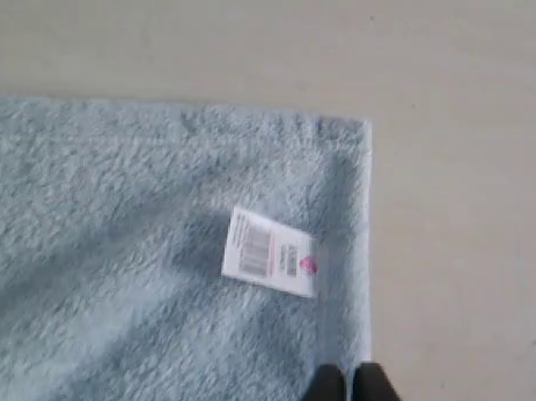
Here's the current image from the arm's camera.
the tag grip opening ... 3.8 centimetres.
